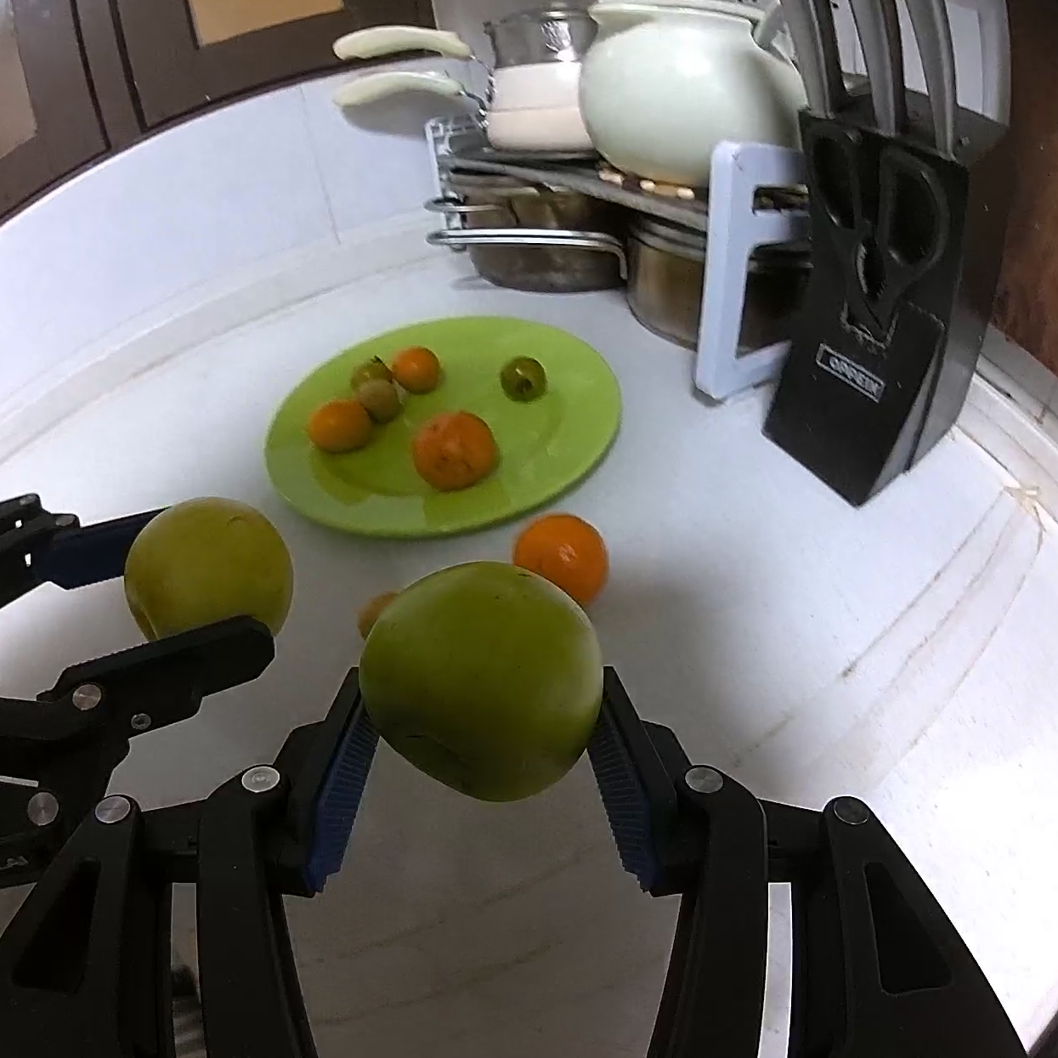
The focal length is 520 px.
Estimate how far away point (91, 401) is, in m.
0.46
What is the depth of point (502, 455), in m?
0.29
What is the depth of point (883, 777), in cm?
14.9
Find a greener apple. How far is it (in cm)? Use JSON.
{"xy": [483, 681], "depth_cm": 8.5}
